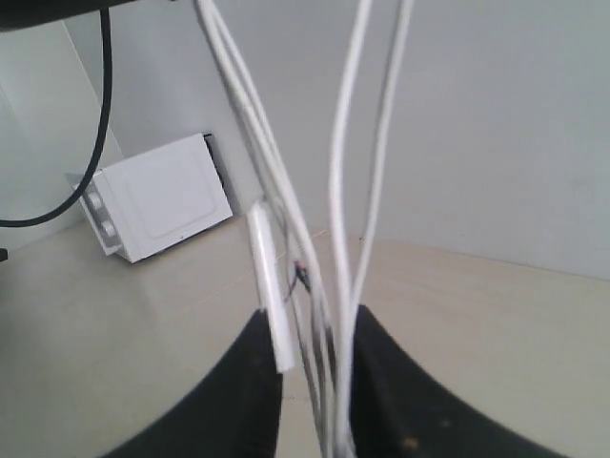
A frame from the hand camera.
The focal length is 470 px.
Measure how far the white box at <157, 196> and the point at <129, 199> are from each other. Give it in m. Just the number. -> 0.071
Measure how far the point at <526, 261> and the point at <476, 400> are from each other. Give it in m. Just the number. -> 0.253
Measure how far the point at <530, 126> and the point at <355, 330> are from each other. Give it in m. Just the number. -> 0.534
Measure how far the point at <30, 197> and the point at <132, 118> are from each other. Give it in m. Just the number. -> 0.468
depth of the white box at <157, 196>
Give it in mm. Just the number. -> 1207
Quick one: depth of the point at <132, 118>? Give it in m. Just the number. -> 1.785
